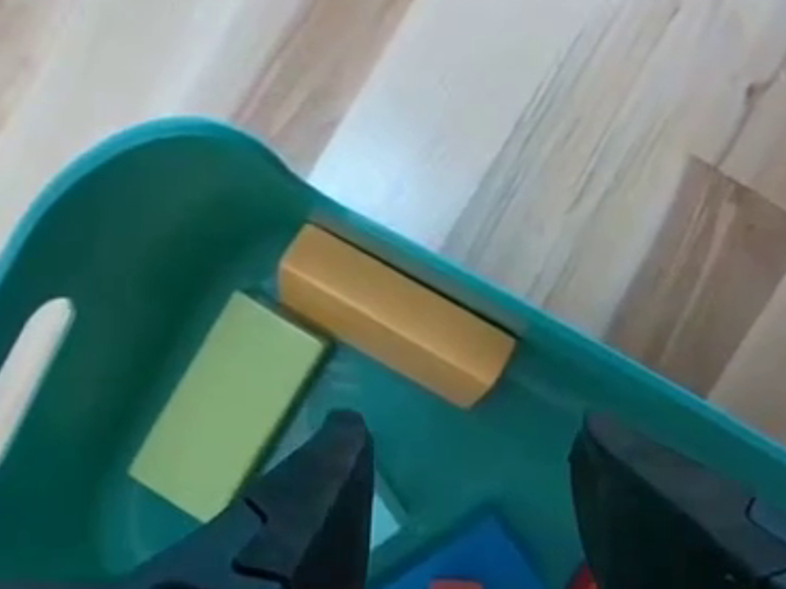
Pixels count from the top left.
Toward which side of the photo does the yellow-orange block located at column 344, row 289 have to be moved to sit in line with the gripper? right
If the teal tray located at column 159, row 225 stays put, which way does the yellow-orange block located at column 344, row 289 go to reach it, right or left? left
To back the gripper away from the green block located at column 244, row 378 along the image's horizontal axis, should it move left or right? right
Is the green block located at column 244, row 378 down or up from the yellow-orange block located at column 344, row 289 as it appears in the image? down
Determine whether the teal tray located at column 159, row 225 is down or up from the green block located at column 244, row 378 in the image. up
